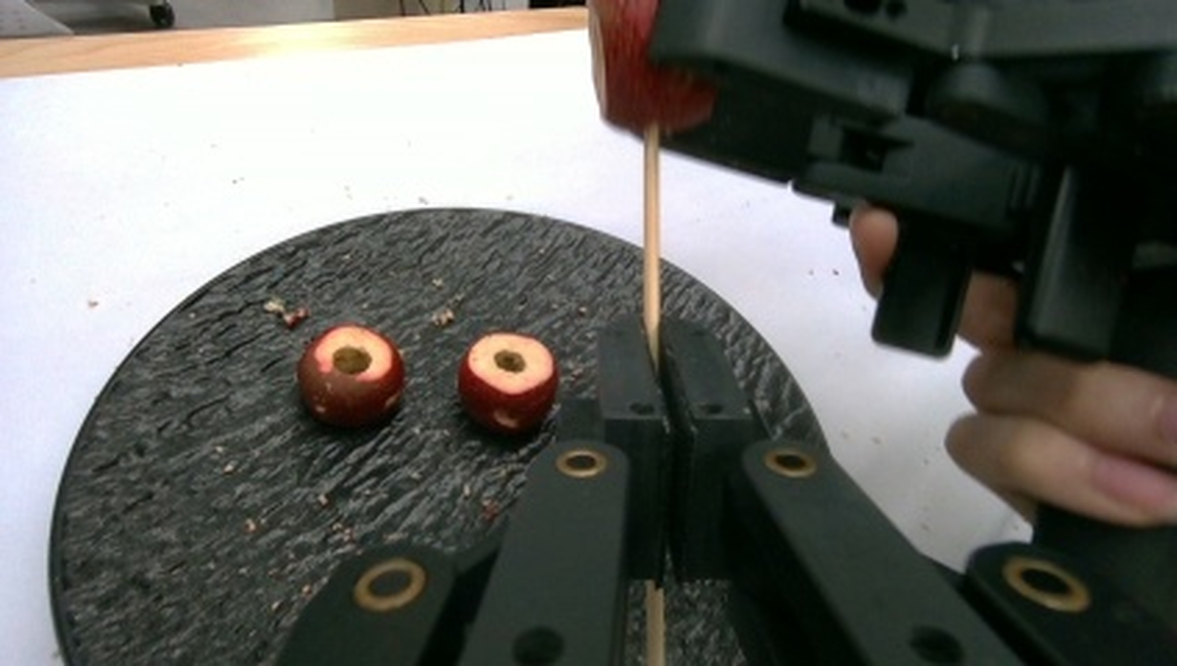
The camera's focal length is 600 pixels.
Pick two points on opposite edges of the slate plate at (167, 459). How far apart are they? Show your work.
Actual size: about 19.9 cm
Edges: (50, 582), (625, 245)
Size in pixels = sqrt((625 - 50)^2 + (582 - 245)^2) = 666 px
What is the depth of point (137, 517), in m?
0.140
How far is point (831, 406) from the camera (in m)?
0.241
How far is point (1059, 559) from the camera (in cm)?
5.8
